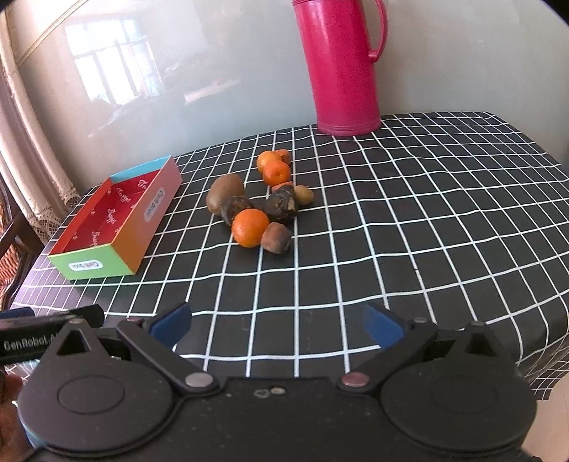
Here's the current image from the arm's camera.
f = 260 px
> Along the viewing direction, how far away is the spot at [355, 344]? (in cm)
19.0
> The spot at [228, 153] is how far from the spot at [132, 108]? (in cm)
30.2
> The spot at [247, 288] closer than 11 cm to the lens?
no
